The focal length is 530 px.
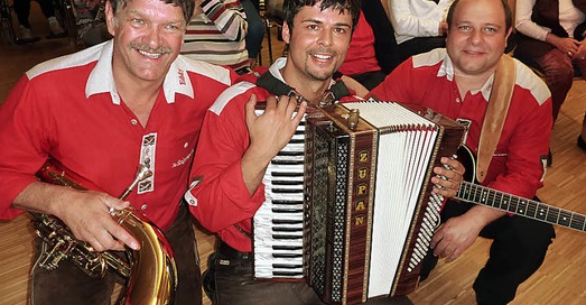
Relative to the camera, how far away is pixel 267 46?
575 cm

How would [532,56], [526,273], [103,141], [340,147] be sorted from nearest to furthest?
[340,147], [103,141], [526,273], [532,56]

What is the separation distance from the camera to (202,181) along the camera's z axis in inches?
67.9

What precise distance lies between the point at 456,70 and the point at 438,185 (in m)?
0.83

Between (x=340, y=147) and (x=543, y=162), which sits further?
(x=543, y=162)

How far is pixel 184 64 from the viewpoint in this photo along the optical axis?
2.02 m

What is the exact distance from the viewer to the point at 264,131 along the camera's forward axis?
1530 millimetres

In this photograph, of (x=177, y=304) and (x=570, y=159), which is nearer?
(x=177, y=304)

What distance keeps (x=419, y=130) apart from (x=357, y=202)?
0.28 m

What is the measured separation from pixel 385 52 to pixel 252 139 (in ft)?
6.85

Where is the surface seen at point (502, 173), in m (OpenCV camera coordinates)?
(0.93, 0.09, 2.35)

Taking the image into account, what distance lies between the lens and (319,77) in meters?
1.85

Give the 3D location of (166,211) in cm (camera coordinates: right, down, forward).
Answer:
(-49, 23, 206)

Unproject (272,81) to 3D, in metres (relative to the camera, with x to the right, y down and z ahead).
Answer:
(-0.07, -0.25, 1.86)

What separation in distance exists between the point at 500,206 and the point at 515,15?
7.01 ft

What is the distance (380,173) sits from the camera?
5.14 feet

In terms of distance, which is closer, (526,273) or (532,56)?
(526,273)

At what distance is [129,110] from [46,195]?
0.39 m

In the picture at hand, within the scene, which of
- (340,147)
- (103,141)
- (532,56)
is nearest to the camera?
(340,147)

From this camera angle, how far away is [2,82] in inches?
193

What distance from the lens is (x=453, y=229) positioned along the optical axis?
209cm

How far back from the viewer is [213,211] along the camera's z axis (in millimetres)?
1650

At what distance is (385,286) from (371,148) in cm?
52
